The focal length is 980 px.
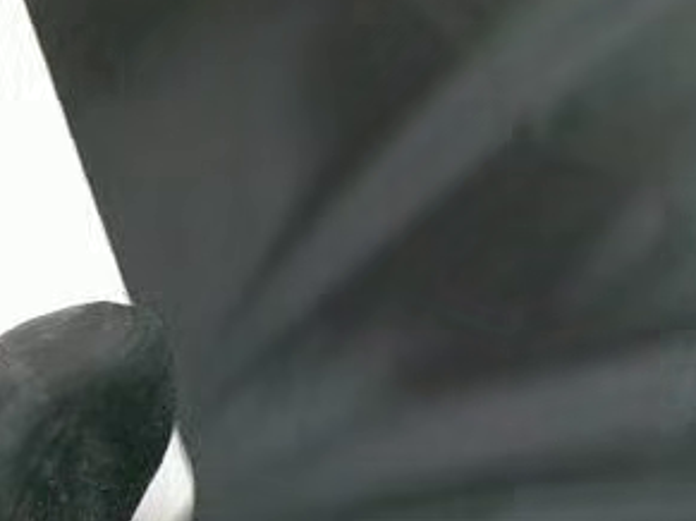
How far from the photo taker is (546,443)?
193 mm

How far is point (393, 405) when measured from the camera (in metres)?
0.20

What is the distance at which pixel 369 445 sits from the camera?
0.19 meters

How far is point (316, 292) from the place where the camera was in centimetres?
23.2

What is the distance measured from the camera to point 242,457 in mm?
192

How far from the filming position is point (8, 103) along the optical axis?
4.58 inches

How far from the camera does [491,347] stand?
0.21 m

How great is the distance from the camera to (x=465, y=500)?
184mm

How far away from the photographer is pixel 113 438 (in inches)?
3.30
